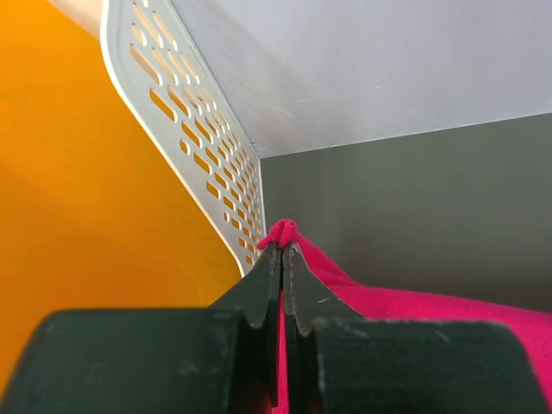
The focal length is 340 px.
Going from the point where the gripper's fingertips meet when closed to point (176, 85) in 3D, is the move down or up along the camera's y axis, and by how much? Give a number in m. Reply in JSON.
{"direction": "up", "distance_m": 0.089}

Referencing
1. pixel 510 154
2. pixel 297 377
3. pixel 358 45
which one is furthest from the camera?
pixel 510 154

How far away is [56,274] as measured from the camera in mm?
171

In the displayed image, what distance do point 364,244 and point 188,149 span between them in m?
0.228

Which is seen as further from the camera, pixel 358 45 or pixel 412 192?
pixel 412 192

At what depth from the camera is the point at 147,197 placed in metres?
0.241

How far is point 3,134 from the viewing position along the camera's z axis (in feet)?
0.506

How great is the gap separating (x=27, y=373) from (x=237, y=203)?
0.820ft

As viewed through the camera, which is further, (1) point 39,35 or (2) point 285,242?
(1) point 39,35

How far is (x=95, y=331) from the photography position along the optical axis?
33 millimetres

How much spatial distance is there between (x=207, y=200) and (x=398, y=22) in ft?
0.580

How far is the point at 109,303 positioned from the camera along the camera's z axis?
0.207 meters

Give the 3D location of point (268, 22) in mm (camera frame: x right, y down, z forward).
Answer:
(-8, -122, 220)

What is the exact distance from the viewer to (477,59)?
27.1 centimetres

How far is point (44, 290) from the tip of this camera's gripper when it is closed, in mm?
120

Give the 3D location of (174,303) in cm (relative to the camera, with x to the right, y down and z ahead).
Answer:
(-8.7, 7.8, 27.6)

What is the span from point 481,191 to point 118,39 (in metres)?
0.355

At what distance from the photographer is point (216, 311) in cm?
3.5

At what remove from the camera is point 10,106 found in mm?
158

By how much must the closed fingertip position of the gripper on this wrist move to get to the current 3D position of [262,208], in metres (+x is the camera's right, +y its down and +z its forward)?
(-0.021, -0.018, 0.238)

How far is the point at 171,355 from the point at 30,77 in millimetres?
196

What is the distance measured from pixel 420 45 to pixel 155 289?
0.272 m

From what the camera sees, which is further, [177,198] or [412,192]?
[412,192]

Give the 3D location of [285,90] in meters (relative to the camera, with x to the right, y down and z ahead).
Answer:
(0.005, -0.101, 0.290)

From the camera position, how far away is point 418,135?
38.1 cm

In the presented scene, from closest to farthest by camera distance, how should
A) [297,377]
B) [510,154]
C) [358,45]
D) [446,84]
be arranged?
[297,377], [358,45], [446,84], [510,154]

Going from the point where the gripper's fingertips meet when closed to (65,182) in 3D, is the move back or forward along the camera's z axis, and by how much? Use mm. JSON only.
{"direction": "forward", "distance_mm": 31}
